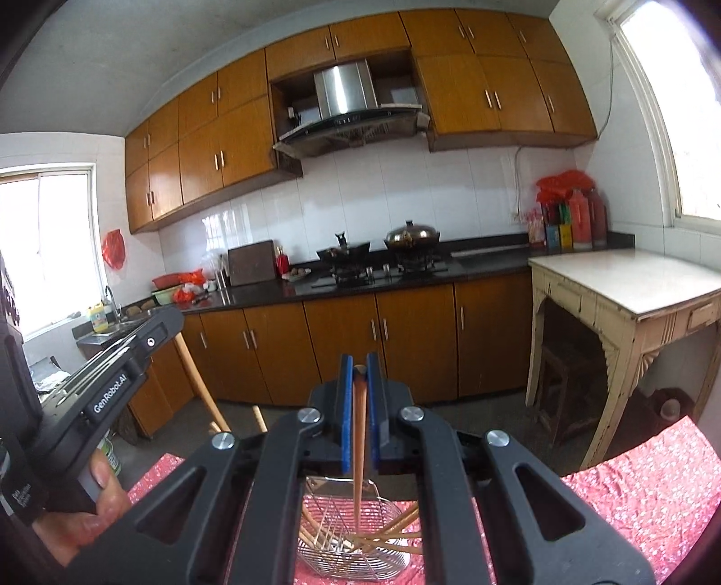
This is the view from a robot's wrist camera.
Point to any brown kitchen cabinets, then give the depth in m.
(342, 342), 1.39 metres
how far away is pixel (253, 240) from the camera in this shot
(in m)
1.94
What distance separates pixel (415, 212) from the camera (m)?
1.69
